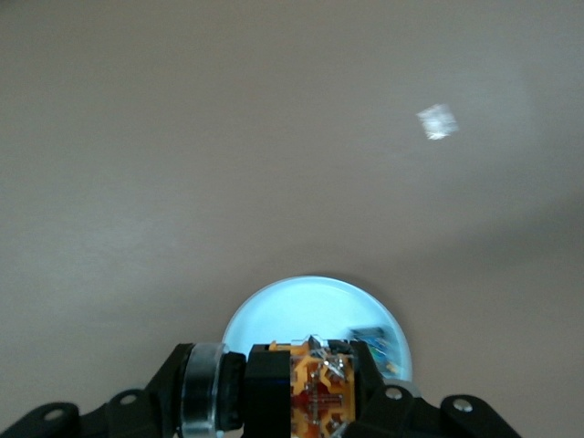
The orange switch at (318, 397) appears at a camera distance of 13.2 centimeters.
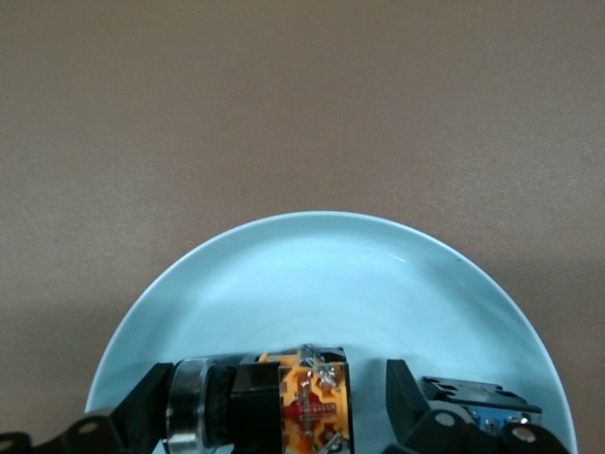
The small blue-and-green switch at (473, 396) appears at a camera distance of 13.2 centimeters.
